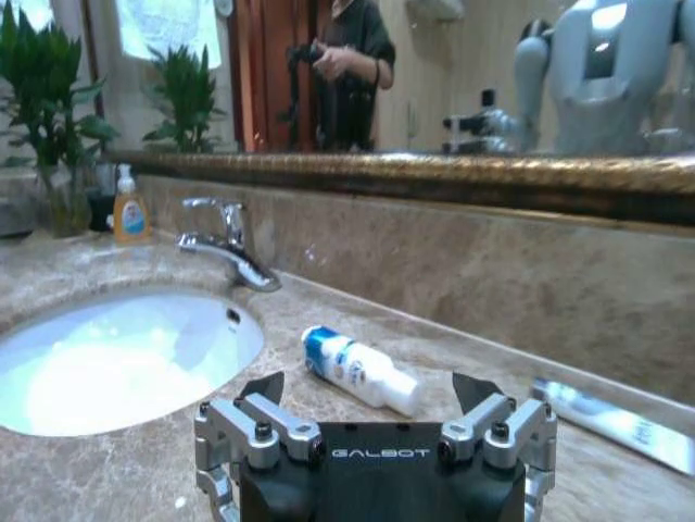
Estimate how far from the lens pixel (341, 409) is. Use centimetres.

35.4 cm

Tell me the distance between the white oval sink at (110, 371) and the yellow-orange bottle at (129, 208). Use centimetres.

64.2 cm

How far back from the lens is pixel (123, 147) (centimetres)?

128.0 cm

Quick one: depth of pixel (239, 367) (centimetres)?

45.4 cm

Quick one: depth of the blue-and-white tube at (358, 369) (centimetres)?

35.6 cm

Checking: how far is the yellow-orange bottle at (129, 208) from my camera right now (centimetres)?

100.1 cm

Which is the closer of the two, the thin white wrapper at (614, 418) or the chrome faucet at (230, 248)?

The thin white wrapper

